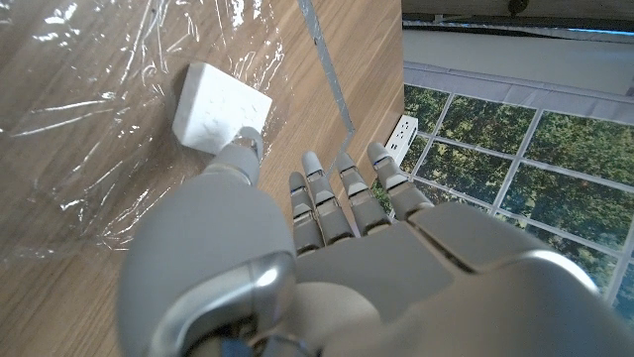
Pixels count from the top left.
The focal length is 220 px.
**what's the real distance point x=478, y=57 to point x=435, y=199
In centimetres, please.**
135.2 centimetres.

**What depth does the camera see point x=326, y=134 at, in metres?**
0.375 metres.

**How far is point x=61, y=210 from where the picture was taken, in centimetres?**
15.3 centimetres.

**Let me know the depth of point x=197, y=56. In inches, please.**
7.2 inches.

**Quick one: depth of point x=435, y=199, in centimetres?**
59.2 centimetres.

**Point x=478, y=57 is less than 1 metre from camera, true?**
No.

